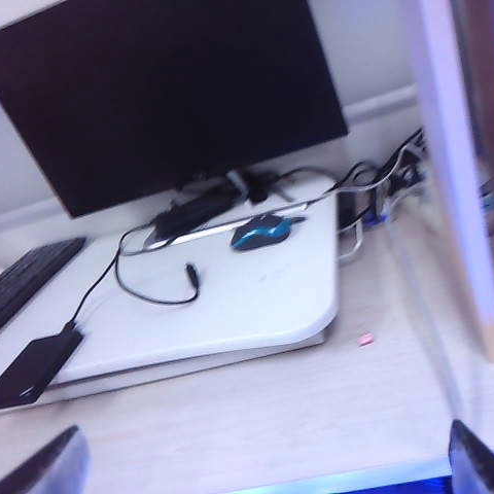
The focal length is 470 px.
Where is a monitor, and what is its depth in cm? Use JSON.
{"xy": [165, 93], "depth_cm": 76.5}
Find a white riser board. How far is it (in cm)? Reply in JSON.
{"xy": [278, 298], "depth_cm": 56.3}
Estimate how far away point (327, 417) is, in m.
0.46
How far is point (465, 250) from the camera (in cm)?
39.8
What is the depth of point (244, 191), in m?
0.88
